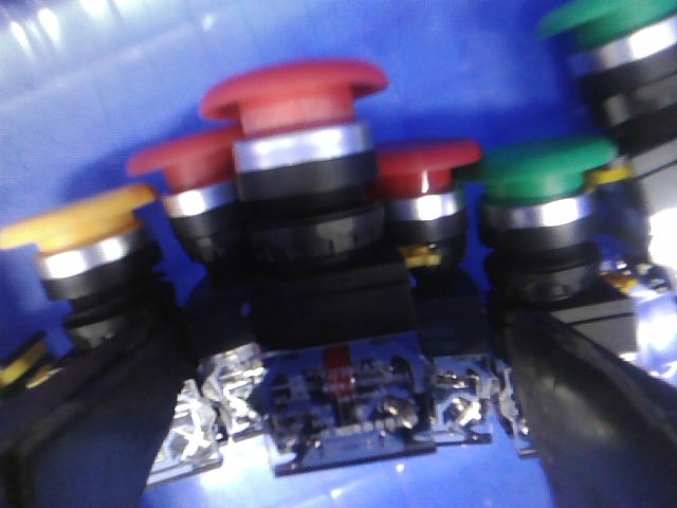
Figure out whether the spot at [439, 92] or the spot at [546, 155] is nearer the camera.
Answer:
the spot at [546, 155]
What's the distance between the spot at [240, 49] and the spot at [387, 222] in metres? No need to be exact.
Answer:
approximately 0.07 m
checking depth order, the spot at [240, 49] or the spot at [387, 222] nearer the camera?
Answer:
the spot at [387, 222]
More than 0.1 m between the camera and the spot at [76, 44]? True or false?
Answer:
true
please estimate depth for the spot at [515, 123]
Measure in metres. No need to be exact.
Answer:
approximately 0.15 m
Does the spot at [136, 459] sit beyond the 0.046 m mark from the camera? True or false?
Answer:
true
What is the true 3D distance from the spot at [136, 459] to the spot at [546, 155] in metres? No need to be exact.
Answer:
approximately 0.11 m
